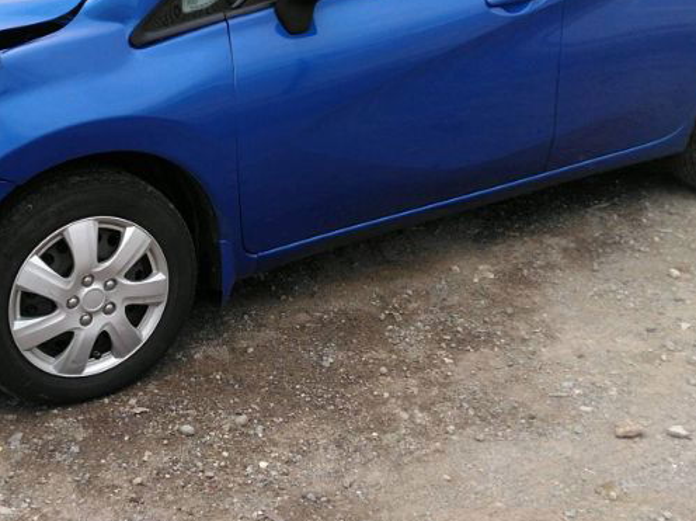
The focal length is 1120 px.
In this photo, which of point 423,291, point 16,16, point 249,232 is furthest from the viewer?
point 423,291

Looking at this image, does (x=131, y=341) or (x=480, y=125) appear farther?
(x=480, y=125)

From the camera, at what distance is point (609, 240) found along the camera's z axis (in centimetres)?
474

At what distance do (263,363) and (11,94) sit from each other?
1.25 meters

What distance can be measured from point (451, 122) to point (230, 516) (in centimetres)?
161

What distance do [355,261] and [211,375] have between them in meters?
1.03

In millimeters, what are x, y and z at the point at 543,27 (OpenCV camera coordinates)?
(687, -825, 4026)

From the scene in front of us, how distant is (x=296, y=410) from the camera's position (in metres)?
3.44

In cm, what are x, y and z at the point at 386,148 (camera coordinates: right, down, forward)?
(13, -37, 375)

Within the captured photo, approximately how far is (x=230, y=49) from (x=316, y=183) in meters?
0.55

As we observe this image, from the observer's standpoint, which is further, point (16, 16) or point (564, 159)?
point (564, 159)

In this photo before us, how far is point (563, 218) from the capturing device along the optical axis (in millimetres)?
4953

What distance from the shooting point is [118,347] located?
3.35 m

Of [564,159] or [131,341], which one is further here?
[564,159]

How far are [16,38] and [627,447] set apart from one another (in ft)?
6.87

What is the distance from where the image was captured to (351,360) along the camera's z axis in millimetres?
3745

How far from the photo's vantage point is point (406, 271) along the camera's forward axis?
173 inches

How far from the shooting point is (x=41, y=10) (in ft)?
10.0

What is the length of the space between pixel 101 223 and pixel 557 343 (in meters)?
1.65

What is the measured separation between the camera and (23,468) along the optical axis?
121 inches

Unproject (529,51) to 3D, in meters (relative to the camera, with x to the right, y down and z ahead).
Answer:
(0.64, -0.74, 4.01)

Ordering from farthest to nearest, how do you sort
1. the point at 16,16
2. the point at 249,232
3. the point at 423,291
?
1. the point at 423,291
2. the point at 249,232
3. the point at 16,16

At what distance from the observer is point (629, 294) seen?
432 centimetres
